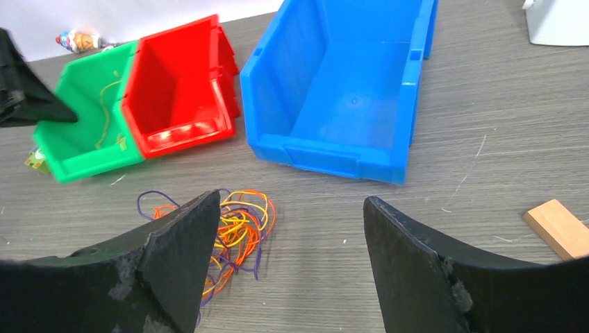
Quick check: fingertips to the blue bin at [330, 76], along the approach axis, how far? 263 mm
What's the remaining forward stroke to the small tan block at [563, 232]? 25 mm
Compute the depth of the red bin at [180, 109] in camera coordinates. 439 mm
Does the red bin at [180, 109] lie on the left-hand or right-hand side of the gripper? Left
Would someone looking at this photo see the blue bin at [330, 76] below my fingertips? No
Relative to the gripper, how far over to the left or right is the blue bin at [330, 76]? Right: 47 mm
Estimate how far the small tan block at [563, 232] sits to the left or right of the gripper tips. Right: 207 mm
